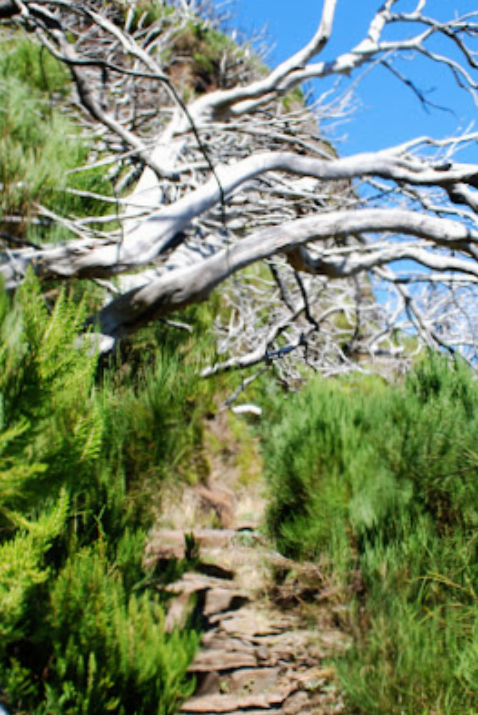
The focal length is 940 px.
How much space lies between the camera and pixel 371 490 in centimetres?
578

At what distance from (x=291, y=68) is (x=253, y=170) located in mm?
1579

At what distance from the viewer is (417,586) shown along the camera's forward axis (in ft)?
15.2

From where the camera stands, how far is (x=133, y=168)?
26.5ft

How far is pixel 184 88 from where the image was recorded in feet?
39.9

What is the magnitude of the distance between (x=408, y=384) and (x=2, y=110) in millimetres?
3364

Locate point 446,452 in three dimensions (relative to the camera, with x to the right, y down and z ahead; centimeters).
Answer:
(113, 52, 505)

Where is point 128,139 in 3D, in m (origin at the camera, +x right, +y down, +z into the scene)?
(-0.73, -1.45, 6.26)

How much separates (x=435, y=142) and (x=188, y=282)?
2.29 m

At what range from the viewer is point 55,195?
5.84m

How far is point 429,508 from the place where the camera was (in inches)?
205

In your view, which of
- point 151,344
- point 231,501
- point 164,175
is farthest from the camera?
point 231,501

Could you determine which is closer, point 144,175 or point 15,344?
point 15,344

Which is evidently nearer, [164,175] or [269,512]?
[164,175]

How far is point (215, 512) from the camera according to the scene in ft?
28.5

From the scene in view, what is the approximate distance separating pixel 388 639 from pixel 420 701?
0.50 m

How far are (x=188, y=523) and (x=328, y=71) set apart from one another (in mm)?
3892

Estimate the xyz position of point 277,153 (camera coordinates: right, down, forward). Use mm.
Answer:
(246, -1296, 5957)

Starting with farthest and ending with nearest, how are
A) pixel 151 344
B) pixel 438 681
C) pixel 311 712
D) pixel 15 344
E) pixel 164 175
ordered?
pixel 151 344 > pixel 164 175 > pixel 311 712 > pixel 438 681 > pixel 15 344

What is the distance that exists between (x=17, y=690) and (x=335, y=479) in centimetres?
377

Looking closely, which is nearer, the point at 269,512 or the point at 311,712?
the point at 311,712

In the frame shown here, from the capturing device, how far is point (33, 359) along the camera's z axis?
2566mm

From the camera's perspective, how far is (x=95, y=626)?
10.1 ft
